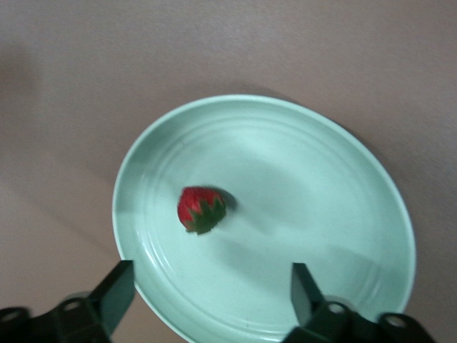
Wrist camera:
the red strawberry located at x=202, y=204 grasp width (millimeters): 32
